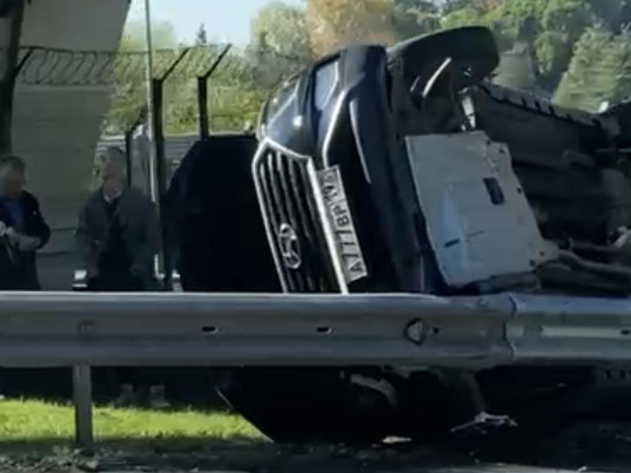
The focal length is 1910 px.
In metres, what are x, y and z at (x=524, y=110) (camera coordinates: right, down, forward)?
(1.05, -0.63, 9.51)

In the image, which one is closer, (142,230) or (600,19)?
(142,230)

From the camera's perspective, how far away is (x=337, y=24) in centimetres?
4956

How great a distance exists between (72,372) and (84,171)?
12.4 metres

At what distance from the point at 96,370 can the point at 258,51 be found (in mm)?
10671

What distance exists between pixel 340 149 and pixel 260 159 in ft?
1.95

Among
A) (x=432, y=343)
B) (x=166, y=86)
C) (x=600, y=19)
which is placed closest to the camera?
(x=432, y=343)

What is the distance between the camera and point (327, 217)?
8.77 metres

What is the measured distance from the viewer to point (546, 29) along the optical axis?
45.1 m

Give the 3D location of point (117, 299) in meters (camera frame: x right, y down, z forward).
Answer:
(-0.87, 0.28, 8.40)

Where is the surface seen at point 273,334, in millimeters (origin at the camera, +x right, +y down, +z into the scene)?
(-186, 437, 8485)

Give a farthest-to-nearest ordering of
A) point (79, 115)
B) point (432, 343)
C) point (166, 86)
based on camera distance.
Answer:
1. point (79, 115)
2. point (166, 86)
3. point (432, 343)

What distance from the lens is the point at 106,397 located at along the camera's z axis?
11.9 meters

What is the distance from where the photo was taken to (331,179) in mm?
8704

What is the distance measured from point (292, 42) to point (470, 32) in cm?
4411

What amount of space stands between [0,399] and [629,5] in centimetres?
4268

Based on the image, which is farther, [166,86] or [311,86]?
[166,86]

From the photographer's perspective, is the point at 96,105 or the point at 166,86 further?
the point at 96,105

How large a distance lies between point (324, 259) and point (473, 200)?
2.48 feet

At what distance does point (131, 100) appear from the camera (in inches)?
964

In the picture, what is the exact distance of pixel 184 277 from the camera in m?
9.85

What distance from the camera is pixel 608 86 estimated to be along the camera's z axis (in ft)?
108

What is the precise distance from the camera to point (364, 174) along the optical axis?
28.3ft
